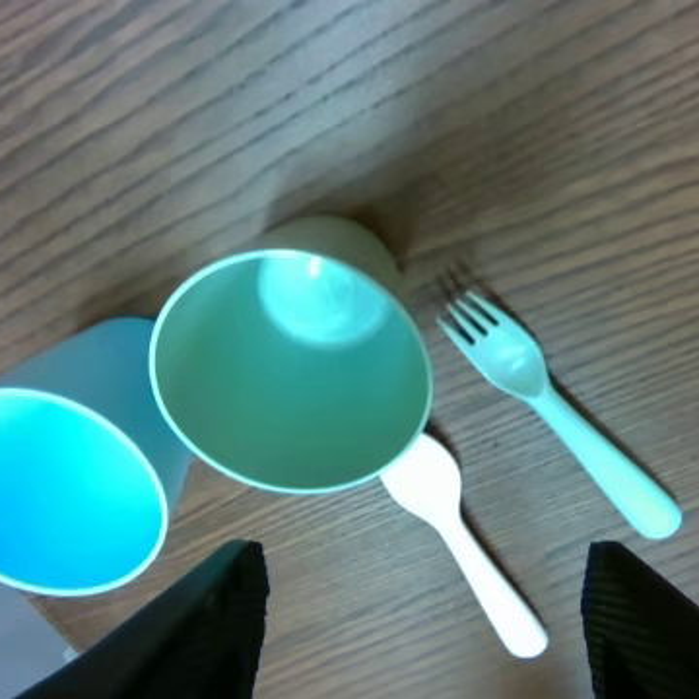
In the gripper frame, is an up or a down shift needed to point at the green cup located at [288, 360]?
To aim directly at the green cup located at [288, 360], the end effector must shift, in its own frame, down.
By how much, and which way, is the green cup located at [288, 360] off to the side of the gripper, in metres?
Just about 0.049 m left.
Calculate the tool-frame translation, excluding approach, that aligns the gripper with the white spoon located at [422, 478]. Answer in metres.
It's 0.003 m right and 0.095 m down in the gripper's frame.
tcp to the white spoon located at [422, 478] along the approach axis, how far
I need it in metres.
Roughly 0.154 m.
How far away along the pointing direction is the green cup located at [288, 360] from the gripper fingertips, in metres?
0.148 m.
